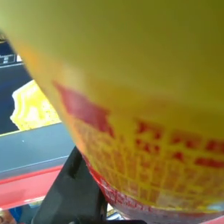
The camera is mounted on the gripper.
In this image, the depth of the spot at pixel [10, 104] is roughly 318 mm.
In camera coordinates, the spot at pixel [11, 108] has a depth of 323 mm.
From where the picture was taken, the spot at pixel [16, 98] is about 315 mm away.
